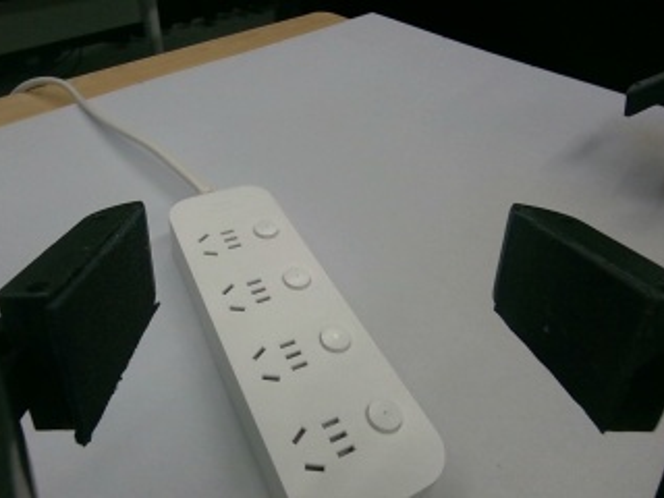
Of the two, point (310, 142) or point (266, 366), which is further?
point (310, 142)

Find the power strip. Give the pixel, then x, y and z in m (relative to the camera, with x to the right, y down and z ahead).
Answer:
(299, 333), at (-0.016, 0.041, 0.219)

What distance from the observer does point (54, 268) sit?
71 millimetres

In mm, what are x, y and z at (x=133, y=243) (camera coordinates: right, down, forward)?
(-41, -1, 90)

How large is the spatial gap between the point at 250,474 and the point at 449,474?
9.0 cm

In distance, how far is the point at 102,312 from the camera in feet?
0.254

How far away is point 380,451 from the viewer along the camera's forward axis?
183 millimetres

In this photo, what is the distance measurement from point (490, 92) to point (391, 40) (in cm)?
17.8

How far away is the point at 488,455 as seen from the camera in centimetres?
21.8

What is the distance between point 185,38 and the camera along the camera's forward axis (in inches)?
82.47

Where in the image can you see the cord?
[123, 133]

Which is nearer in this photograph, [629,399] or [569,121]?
[629,399]

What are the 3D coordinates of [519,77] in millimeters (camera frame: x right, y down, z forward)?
(226, -208, 565)

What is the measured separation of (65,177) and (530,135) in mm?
422

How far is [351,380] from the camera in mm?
204

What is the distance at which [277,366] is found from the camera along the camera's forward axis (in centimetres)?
20.4

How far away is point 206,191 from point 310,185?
8.9 centimetres

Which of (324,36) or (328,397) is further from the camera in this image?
(324,36)

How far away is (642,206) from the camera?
0.384 metres
